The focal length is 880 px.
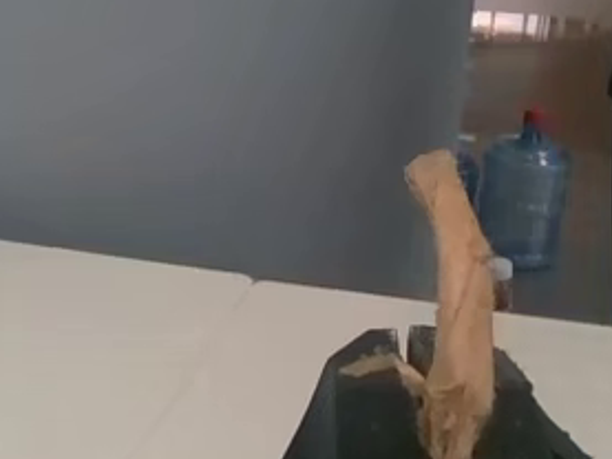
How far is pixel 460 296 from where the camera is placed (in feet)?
0.269

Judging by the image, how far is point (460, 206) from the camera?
3.55 inches

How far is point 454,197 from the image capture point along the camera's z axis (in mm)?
91

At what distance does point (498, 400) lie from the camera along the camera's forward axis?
73 millimetres

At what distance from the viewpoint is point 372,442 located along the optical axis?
2.77 inches

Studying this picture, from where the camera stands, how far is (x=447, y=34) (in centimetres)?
86.8

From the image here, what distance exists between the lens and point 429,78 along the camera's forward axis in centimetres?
87.0

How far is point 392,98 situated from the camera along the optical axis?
2.836ft

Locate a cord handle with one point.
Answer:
(449, 318)
